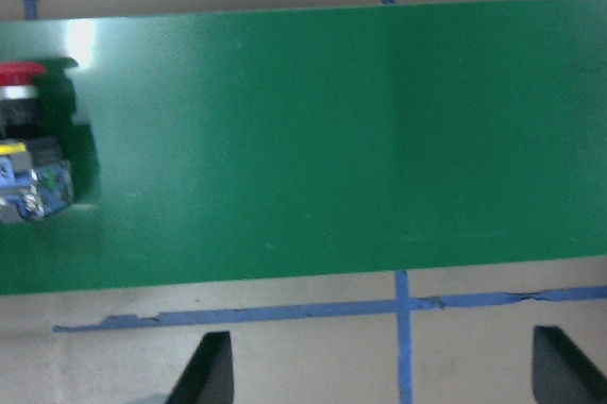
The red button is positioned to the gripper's left.
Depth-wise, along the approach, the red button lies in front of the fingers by four inches.
